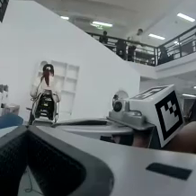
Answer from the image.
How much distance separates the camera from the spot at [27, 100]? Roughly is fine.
286 centimetres

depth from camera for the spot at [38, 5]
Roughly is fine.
295 centimetres

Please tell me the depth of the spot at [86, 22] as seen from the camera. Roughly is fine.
708 centimetres

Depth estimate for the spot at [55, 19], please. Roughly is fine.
308 centimetres

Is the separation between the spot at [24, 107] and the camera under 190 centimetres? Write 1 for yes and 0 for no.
0

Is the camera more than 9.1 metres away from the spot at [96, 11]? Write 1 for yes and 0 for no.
0

